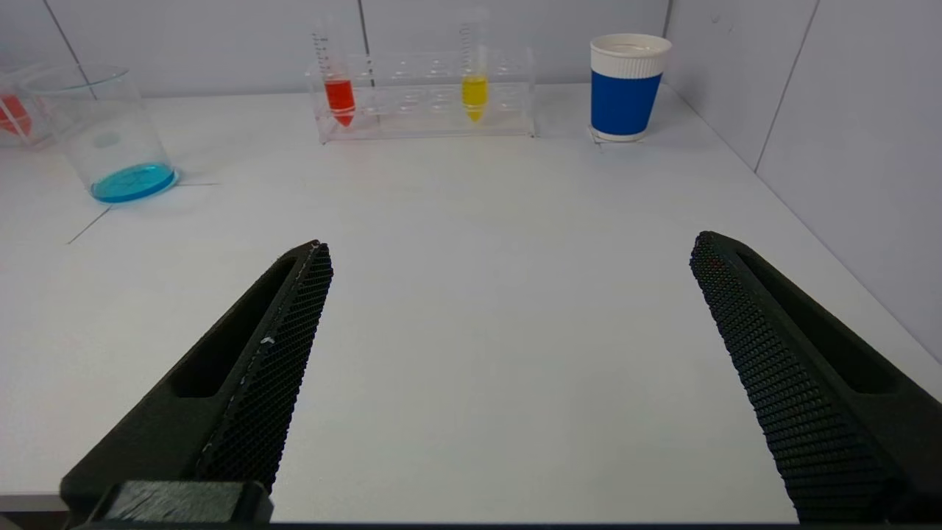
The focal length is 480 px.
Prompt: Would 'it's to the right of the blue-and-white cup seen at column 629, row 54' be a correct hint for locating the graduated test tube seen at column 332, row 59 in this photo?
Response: no

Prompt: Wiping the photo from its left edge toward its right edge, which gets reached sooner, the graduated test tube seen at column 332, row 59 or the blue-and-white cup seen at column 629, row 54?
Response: the graduated test tube

